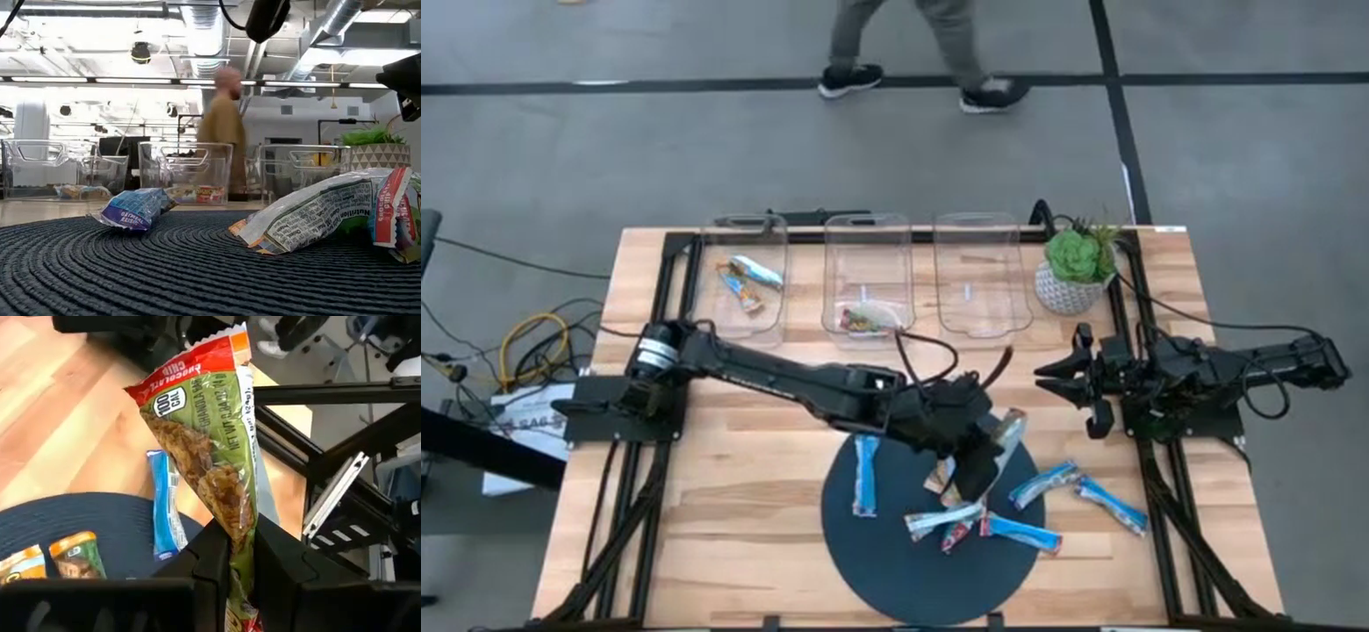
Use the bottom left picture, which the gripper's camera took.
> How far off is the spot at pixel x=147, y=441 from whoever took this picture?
The depth is 37.1 cm.
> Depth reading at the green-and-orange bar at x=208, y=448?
Depth: 8.4 cm.
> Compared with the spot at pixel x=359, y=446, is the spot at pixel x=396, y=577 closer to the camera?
No.
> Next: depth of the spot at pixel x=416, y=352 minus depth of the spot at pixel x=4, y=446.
It's 220.4 cm farther away.
